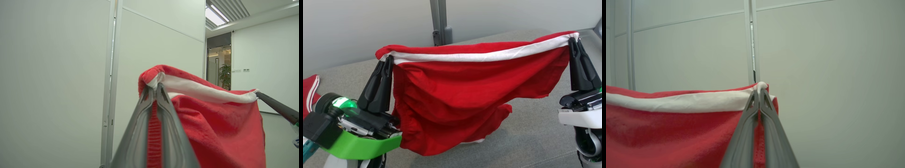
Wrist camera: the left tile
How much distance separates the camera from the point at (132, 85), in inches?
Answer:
around 32in
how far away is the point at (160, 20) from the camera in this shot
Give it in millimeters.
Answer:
around 934mm
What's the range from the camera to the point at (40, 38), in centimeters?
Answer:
around 49cm
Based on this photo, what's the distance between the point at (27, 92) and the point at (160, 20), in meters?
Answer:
around 0.95m
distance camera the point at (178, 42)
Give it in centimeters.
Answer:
around 109cm
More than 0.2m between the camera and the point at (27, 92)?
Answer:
yep
